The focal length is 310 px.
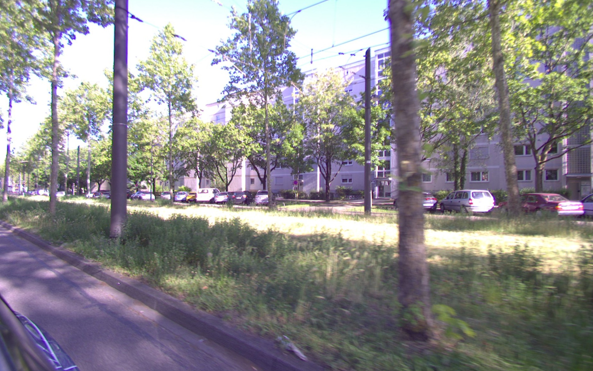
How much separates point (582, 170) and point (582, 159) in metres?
1.02

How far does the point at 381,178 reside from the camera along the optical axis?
139ft

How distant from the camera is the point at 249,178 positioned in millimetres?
62198

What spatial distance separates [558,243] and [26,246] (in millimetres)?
13882

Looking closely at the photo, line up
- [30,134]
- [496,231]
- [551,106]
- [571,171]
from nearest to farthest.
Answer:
1. [496,231]
2. [551,106]
3. [571,171]
4. [30,134]

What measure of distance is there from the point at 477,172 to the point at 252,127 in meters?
27.6

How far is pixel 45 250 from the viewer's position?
7567 millimetres

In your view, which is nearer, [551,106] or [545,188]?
[551,106]

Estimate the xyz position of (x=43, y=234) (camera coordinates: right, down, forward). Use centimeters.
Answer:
(-758, 143, 930)

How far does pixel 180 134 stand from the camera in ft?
164

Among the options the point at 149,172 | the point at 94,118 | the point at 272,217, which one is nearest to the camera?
the point at 272,217

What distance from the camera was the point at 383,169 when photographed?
42.9 meters

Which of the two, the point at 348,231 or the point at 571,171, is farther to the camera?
the point at 571,171

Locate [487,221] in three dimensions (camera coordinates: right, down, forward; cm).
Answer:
(678, 126, 1123)

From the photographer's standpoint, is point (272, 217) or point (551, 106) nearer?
point (272, 217)

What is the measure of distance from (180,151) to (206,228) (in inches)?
1807

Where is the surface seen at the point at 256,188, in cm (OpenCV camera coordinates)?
(-769, 54, 6084)

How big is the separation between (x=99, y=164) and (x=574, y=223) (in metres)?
76.0

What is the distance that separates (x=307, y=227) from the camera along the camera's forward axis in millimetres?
10803

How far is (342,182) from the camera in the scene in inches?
1935

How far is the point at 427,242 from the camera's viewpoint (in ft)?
26.5

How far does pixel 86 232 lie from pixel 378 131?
23.9 m

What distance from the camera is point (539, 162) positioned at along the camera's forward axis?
33.8m
